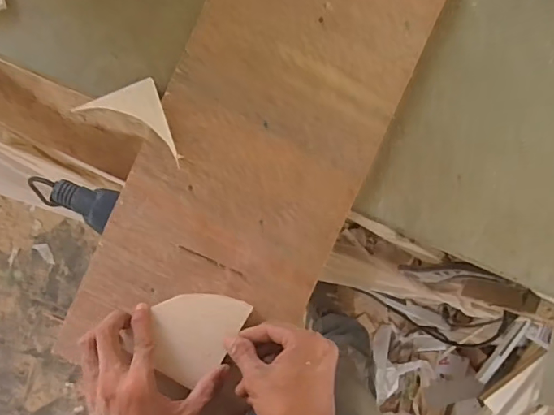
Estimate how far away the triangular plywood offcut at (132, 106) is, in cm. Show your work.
Edges: (74, 108), (178, 159)
True span ≈ 11.5 cm
Span in pixels = √((178 - 74)² + (159 - 108)²) = 116 px
Focal length ≈ 500 px
Distance = focal length · true span / span in pixels = 500 · 11.5 / 116 = 49.6 cm
